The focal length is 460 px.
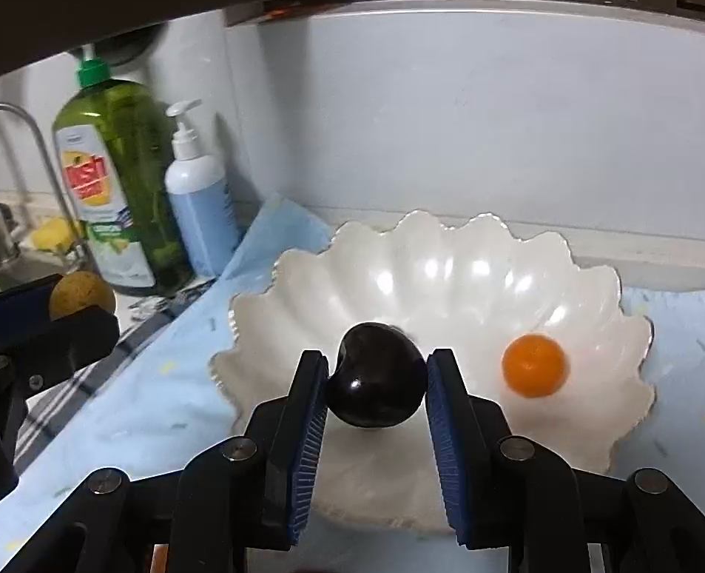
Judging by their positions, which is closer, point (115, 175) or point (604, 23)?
point (604, 23)

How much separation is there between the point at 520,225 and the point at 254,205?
0.893 ft

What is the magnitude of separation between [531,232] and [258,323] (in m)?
0.25

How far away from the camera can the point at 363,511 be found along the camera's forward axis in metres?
0.20

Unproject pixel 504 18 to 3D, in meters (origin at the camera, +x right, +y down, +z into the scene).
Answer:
(0.113, -0.199, 0.284)

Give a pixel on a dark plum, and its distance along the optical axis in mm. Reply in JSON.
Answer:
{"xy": [379, 386], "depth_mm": 113}

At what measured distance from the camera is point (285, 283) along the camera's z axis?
0.36 metres

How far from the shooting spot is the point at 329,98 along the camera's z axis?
375 millimetres

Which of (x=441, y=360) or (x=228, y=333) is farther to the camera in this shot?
(x=228, y=333)

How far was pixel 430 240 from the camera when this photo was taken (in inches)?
15.40

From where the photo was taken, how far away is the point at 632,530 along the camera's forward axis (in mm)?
55

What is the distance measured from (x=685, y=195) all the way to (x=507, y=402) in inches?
9.35

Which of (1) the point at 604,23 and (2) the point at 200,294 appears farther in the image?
(2) the point at 200,294

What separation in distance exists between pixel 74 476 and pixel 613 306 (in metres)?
0.41

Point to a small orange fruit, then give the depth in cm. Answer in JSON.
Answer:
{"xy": [535, 365], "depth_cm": 28.2}

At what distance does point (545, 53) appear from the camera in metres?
0.29

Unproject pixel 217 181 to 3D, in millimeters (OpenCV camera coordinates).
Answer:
(-128, -97, 407)

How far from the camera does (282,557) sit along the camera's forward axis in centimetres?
23.1

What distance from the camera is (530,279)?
0.35 meters
